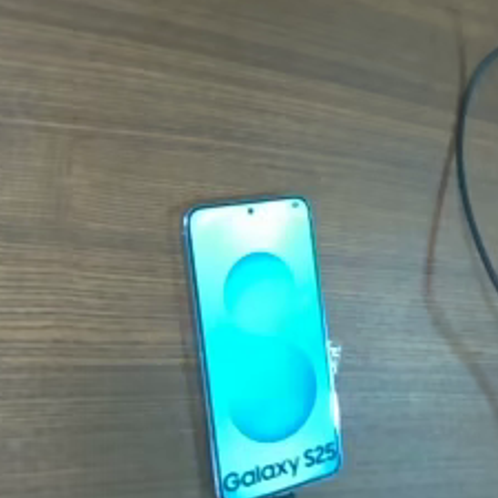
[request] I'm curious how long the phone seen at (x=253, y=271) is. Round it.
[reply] about 15 cm
